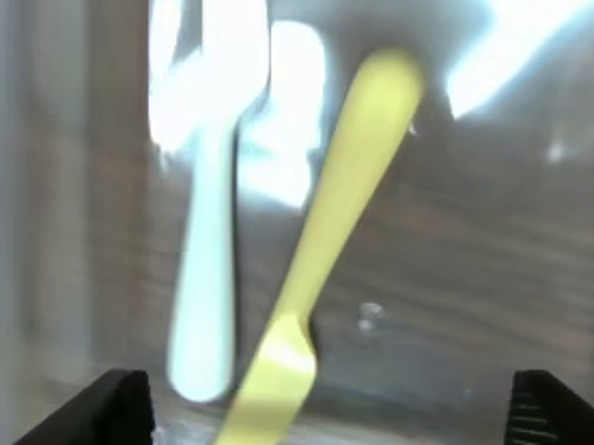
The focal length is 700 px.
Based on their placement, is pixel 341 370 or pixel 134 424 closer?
pixel 134 424

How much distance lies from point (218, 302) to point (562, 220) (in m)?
0.116

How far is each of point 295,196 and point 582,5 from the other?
10.7 centimetres

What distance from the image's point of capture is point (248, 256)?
0.771ft

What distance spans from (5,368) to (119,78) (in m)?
0.113

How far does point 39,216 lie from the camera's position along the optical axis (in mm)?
241

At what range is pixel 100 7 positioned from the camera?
0.222m

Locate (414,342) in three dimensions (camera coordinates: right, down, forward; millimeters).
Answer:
(39, 40, 237)

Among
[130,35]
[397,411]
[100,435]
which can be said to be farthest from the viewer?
[397,411]

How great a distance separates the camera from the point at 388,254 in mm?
230

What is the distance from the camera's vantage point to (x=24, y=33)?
0.745ft

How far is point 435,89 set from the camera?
0.216m

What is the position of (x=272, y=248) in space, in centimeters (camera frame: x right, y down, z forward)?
(-0.8, 0.8, 23.3)

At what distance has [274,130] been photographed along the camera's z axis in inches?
8.79

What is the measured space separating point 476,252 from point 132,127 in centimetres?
12.0

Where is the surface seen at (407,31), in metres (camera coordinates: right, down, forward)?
(0.035, -0.060, 0.213)

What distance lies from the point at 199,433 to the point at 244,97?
0.118 metres

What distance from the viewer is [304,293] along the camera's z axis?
0.771 feet

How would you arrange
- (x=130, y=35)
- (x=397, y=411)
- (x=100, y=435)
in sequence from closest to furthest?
(x=100, y=435), (x=130, y=35), (x=397, y=411)

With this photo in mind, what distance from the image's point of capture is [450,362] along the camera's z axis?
0.776 ft

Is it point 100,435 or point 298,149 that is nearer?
point 100,435

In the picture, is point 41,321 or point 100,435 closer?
point 100,435

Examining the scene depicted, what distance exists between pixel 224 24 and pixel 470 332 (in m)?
0.128
